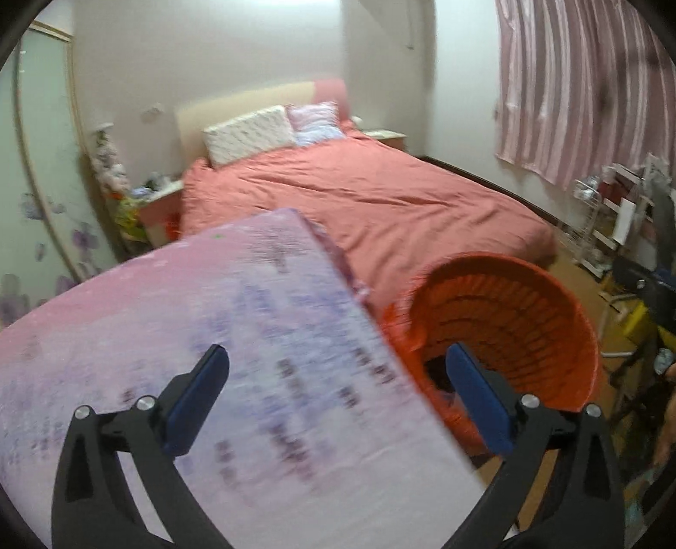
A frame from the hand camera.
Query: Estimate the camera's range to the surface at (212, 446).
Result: About 162mm
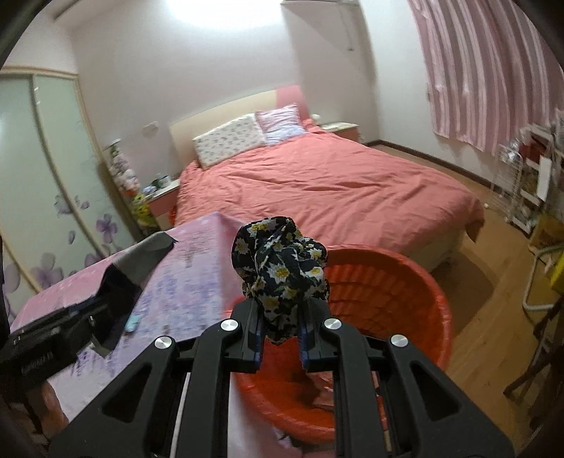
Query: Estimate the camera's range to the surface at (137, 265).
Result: About 132mm
